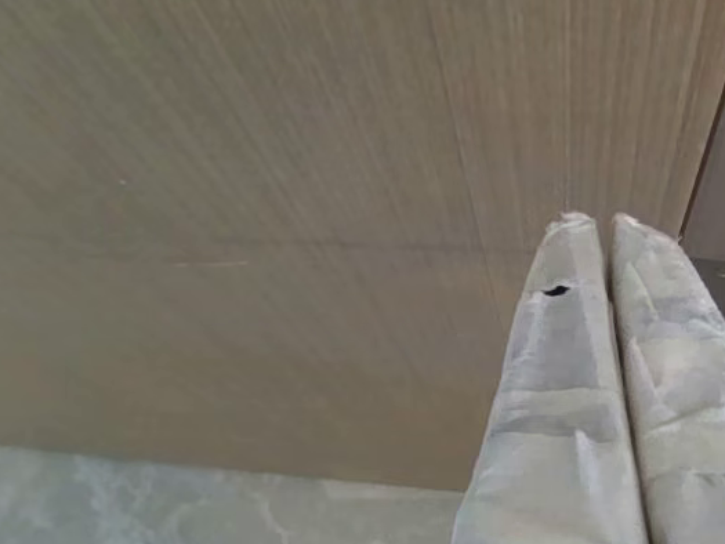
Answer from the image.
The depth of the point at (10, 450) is 78.1 centimetres.
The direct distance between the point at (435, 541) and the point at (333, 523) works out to 8.0 centimetres.
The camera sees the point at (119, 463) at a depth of 76.0 centimetres.
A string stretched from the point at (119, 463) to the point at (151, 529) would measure 6.2 centimetres.
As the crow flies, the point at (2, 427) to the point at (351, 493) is 25.3 centimetres.
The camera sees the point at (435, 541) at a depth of 69.2 centimetres.
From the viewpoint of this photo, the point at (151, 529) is 73.3 centimetres away.
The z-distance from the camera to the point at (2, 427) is 69.2 centimetres.
